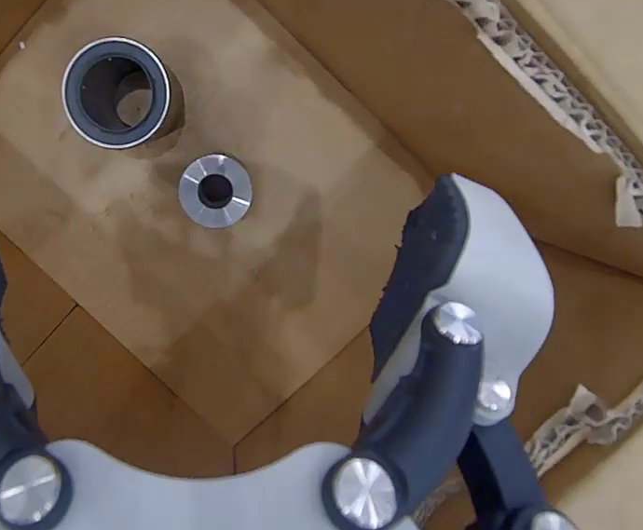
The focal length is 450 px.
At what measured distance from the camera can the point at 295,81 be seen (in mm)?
255

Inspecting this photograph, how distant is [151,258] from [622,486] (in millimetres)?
236

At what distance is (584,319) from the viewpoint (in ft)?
0.646

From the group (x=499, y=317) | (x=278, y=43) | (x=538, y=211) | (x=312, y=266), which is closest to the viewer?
(x=499, y=317)

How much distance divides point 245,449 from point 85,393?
119 mm

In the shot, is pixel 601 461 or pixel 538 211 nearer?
pixel 601 461

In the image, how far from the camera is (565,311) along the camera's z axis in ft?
0.678

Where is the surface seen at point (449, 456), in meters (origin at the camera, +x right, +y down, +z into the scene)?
(0.019, 0.029, 0.077)

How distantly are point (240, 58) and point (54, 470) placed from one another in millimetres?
240

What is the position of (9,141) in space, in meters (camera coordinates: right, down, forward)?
(-0.190, -0.072, 0.230)

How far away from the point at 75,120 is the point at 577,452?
0.229 m

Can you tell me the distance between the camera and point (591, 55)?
12.1 centimetres

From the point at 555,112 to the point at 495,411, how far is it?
88mm

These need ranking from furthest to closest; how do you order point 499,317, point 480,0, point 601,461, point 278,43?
point 278,43 > point 601,461 > point 480,0 > point 499,317

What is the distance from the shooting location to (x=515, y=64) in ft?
0.419

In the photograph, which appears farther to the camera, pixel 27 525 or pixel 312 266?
pixel 312 266

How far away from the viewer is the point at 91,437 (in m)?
0.206

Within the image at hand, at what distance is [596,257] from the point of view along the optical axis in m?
0.206

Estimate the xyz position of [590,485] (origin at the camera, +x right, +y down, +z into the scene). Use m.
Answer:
(0.084, 0.070, 0.167)

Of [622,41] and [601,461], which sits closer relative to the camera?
[622,41]

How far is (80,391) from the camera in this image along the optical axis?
0.220 meters

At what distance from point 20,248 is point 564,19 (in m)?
0.291

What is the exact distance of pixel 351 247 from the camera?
0.290m
